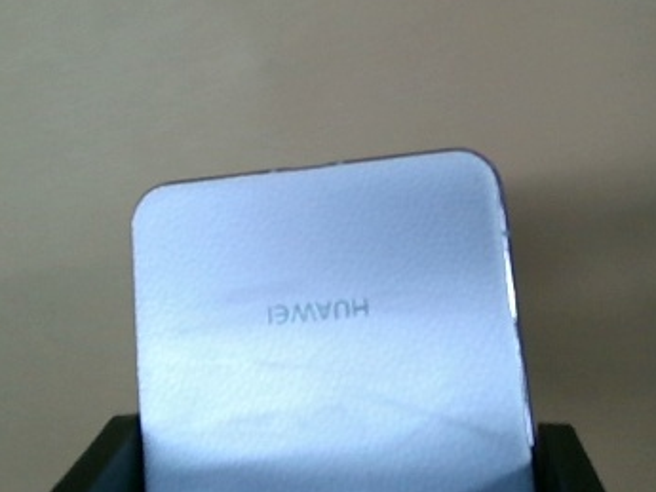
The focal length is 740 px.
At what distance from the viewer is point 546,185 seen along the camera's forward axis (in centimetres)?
32.1

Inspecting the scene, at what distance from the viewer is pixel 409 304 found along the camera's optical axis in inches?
5.94

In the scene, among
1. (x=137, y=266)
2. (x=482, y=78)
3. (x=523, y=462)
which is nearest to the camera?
(x=523, y=462)

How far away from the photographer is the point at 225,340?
157 millimetres

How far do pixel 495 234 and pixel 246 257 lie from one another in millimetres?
52

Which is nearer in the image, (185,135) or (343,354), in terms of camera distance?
(343,354)

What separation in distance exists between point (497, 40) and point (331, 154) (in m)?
0.089

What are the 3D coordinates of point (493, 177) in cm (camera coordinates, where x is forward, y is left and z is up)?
(15.3, -3.5, 1.5)

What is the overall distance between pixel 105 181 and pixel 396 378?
221mm

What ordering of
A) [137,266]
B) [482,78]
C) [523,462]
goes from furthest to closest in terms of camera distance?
[482,78]
[137,266]
[523,462]

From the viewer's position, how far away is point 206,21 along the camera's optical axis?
0.319 meters

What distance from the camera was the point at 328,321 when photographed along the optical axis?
0.153 meters

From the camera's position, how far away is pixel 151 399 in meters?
0.159

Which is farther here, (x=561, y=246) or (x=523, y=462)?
(x=561, y=246)

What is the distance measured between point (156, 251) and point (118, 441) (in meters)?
0.039

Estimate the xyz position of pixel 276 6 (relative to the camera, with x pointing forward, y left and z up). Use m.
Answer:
(0.316, 0.022, 0.105)

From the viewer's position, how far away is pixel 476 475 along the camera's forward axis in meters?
0.143

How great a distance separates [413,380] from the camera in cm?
14.8

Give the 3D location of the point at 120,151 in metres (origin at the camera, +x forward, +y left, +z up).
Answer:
(0.330, 0.090, 0.042)

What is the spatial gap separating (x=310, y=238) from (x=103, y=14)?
21.4 cm

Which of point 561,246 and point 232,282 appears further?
point 561,246

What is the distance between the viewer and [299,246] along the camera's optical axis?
6.16 inches
